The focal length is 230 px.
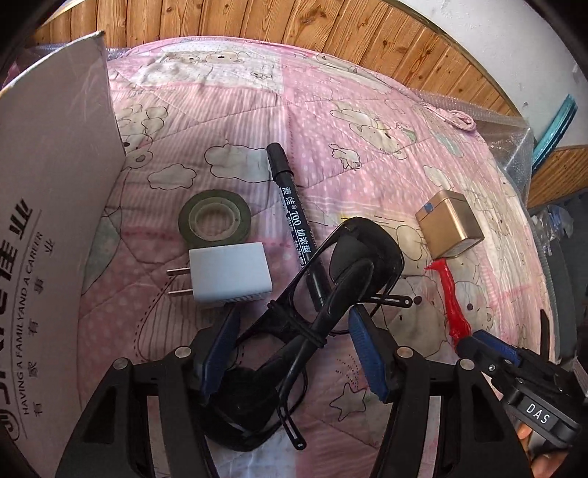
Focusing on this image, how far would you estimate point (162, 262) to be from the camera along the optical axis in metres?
0.121

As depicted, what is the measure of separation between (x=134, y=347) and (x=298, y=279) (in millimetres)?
109

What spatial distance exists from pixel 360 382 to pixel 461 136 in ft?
2.133

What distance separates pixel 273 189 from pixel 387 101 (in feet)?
1.193

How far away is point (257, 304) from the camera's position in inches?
5.05

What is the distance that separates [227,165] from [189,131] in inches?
2.49

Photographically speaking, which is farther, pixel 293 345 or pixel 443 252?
pixel 443 252

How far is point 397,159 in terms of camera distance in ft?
0.799

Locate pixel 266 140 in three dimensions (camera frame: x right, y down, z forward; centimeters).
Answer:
(-2.5, -10.1, 19.2)

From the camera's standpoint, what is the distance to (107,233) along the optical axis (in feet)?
0.381

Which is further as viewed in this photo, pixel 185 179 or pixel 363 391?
pixel 185 179

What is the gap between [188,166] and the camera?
15.6cm

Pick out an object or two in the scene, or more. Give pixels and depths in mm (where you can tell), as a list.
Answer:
- white plug charger [230, 276]: 112 mm
- dark tape roll [215, 220]: 140 mm
- wooden wall panel [257, 18]
- black marker [294, 217]: 151 mm

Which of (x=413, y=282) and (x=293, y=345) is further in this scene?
(x=413, y=282)

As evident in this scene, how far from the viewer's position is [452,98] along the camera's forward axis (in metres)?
0.409

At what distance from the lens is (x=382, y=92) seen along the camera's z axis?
1.215ft

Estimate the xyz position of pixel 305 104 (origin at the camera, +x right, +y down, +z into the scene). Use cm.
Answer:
(1.5, -18.2, 24.3)

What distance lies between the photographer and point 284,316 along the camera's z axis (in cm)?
11.5
